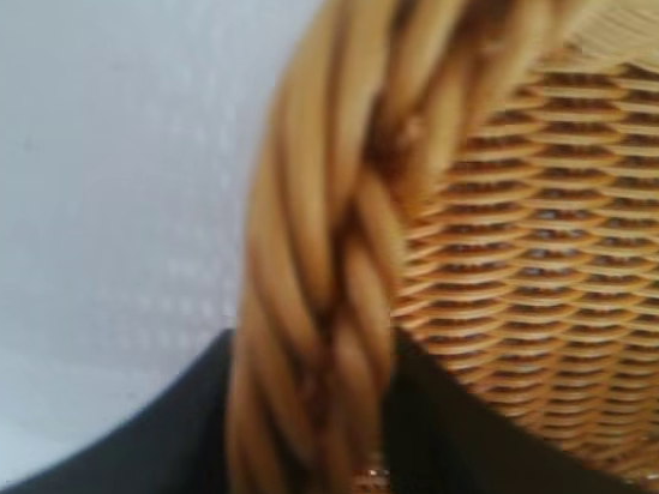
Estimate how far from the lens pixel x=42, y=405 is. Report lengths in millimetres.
160

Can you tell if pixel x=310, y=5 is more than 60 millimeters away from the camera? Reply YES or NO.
YES

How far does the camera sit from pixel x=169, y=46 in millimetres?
129

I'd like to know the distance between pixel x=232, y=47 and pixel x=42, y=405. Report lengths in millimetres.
103

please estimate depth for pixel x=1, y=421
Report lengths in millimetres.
159

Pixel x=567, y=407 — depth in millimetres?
171

